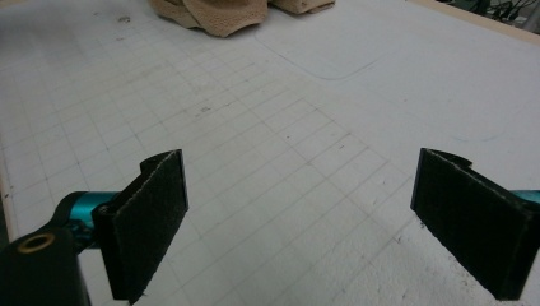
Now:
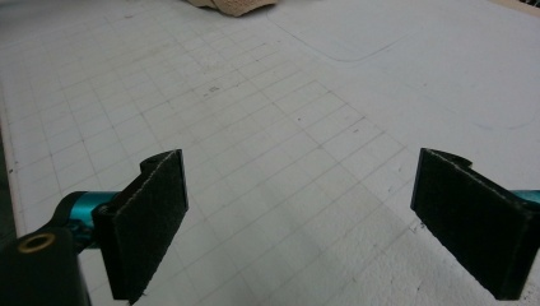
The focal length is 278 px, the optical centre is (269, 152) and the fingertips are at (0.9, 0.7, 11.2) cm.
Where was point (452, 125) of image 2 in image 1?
[431, 139]
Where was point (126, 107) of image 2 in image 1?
[120, 129]
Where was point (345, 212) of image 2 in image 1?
[334, 225]
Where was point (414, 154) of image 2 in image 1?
[397, 167]
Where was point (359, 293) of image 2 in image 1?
[349, 303]
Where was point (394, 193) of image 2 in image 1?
[379, 205]
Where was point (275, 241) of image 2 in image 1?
[268, 256]
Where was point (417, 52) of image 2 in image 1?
[397, 70]
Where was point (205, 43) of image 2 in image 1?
[196, 64]
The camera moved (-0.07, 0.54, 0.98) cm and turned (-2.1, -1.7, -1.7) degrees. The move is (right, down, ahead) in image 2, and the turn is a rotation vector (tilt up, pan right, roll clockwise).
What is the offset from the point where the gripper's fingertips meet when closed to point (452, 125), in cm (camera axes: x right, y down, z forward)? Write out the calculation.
In image 1: (431, 139)
Lens distortion: small
Corrected for the turn = (431, 139) rotated by (2.1, 1.7, 1.7) degrees = (443, 133)
Parallax in x = 443 - 452 = -9 px, too small to triangulate
Depth ≈ 21.0 cm
Right of the camera ≈ 14.0 cm
Down from the camera ≈ -2.1 cm
Offset = (right, down, depth) - fingertips = (14.0, -2.1, 21.0) - (0.9, 0.7, 11.2) = (13.1, -2.8, 9.8) cm
Between the fingers? no
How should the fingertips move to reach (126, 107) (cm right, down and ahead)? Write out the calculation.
In image 1: (120, 129)
Lens distortion: small
Corrected for the turn = (120, 129) rotated by (2.1, 1.7, 1.7) degrees = (131, 115)
Parallax in y = 115 - 107 = 8 px, too small to triangulate
Depth ≈ 23.5 cm
Right of the camera = (x - centre x) · depth / focal length = (126 - 269) · 23.5 / 278 = -12.1 cm
Down from the camera = (y - centre y) · depth / focal length = (107 - 152) · 23.5 / 278 = -3.8 cm
Offset = (right, down, depth) - fingertips = (-12.1, -3.8, 23.5) - (0.9, 0.7, 11.2) = (-13.0, -4.5, 12.3) cm
Between the fingers? no
